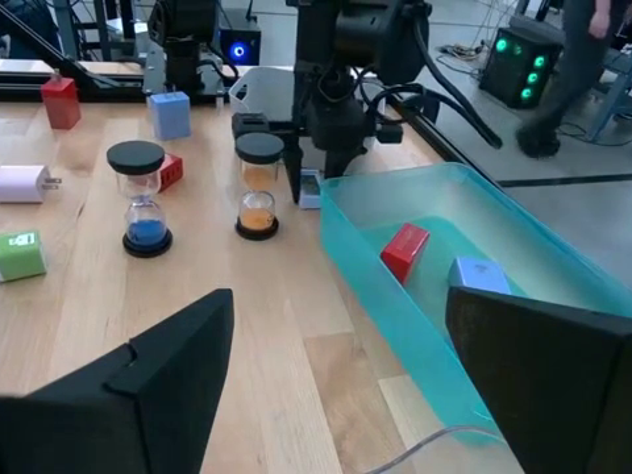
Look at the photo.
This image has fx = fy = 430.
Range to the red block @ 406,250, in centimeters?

38.1 cm

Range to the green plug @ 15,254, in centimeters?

34.2 cm

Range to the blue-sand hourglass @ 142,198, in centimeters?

37.7 cm

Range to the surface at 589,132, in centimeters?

300.8 cm

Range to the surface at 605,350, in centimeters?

6.2 cm

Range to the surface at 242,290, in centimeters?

38.4 cm

